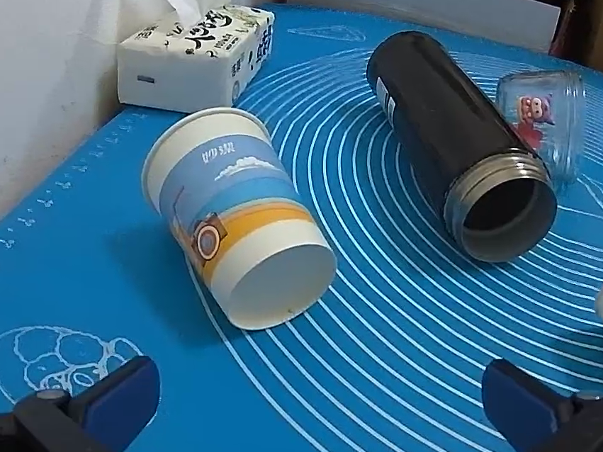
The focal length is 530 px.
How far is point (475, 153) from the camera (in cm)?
25.6
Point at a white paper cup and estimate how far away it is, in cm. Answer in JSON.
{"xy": [213, 173], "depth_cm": 21.5}
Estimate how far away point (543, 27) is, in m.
0.581
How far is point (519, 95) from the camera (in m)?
0.315
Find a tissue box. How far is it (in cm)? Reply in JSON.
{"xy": [173, 68], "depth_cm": 34.9}
